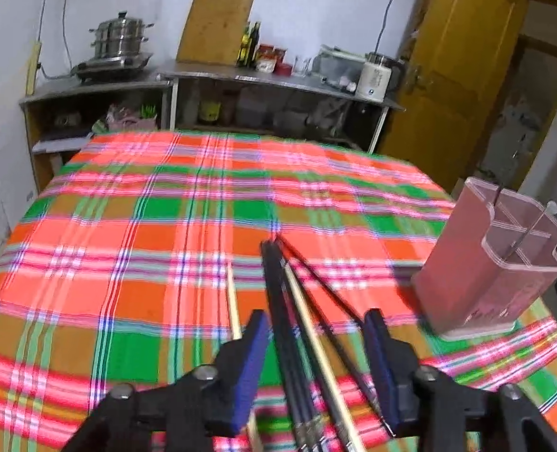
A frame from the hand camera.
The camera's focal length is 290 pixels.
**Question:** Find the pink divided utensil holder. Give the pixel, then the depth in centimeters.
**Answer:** [490, 267], 20.0 cm

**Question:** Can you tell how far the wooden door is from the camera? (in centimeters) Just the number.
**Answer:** 124.8

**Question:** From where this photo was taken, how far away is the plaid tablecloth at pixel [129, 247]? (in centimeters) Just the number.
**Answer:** 27.8

